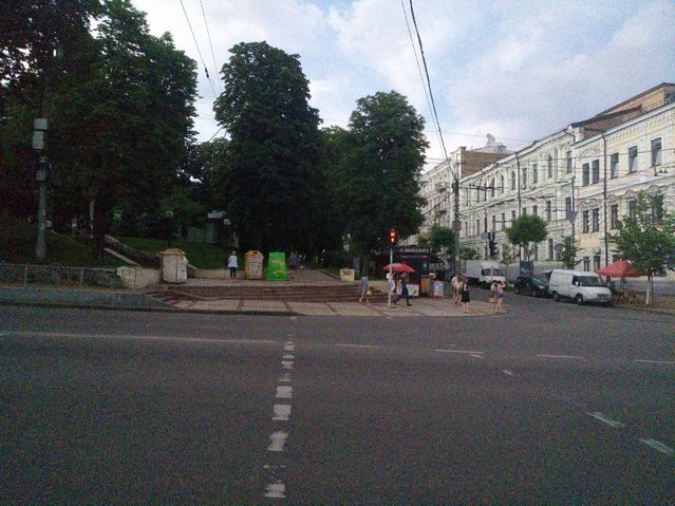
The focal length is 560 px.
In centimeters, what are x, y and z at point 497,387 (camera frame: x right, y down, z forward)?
(237, 200, 840)

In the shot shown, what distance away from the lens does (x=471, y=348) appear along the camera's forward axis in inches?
511

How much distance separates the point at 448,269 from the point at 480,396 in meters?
60.7

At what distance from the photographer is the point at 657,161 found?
37896 millimetres

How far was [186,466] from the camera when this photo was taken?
4.81m

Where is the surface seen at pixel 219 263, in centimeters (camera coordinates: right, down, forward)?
(-828, 74, 3946)

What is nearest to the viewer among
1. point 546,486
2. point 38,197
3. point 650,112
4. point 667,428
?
point 546,486

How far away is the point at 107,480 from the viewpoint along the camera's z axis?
4494mm

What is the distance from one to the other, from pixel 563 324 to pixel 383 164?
21135mm

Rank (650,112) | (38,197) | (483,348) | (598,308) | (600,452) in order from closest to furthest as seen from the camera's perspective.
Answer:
(600,452) < (483,348) < (38,197) < (598,308) < (650,112)

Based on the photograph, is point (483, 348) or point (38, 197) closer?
point (483, 348)

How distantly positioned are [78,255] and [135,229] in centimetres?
2306

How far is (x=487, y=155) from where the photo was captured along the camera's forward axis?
74.6 m

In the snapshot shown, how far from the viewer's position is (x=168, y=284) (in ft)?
84.9

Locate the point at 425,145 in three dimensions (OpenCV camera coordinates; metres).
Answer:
(6.13, -7.53, 39.44)

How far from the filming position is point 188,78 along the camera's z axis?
30.0 meters

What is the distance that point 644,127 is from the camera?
3868 cm

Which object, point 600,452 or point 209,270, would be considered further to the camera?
point 209,270

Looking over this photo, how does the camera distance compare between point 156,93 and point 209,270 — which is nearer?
point 156,93

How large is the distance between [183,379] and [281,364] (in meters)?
1.95

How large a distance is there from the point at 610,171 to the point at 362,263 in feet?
65.9

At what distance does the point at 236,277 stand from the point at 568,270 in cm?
2139

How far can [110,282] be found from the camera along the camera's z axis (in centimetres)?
2268
